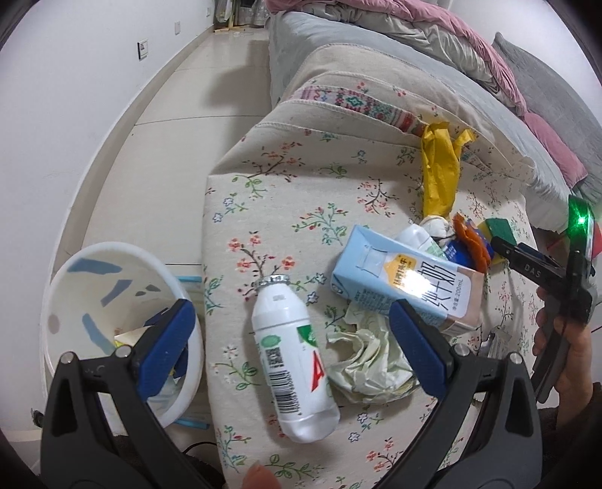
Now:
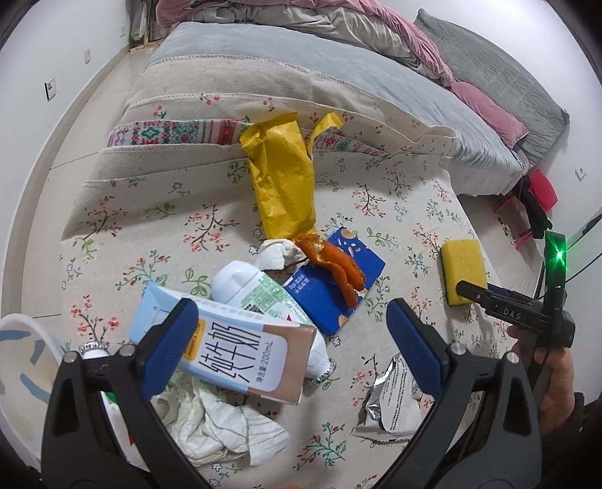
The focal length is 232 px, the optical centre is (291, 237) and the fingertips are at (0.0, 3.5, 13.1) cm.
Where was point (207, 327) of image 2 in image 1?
[418, 265]
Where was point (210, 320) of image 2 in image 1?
[421, 259]
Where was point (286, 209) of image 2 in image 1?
[439, 195]
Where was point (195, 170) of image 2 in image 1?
[378, 145]
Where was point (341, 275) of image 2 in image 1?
[479, 251]
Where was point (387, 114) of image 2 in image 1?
[496, 139]
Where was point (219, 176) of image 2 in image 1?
[390, 156]
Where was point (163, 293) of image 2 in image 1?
[376, 235]
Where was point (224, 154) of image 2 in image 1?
[401, 139]
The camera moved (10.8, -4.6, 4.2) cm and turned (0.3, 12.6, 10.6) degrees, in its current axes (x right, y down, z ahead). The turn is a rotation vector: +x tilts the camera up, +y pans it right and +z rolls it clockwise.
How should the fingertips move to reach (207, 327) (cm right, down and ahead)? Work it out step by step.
Match in image 1: (418, 265)
Lens distortion: too large to triangulate
Depth ≈ 12.3 cm
Right of the camera ≈ -4.9 cm
Down from the camera ≈ 5.3 cm
Offset = (right, down, depth) - fingertips = (-4.9, 5.3, 12.3) - (0.0, 3.5, 13.1) = (-4.9, 1.8, -0.8) cm
Would closing now pinch that exact spot? maybe
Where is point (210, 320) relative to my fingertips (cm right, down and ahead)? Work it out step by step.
Match in image 1: (421, 259)
Lens distortion: too large to triangulate
Depth ≈ 12.5 cm
Right of the camera ≈ -4.8 cm
Down from the camera ≈ 4.9 cm
Offset = (right, down, depth) - fingertips = (-4.8, 4.9, 12.5) - (0.0, 3.5, 13.1) = (-4.8, 1.4, -0.6) cm
Would closing now pinch that exact spot? maybe
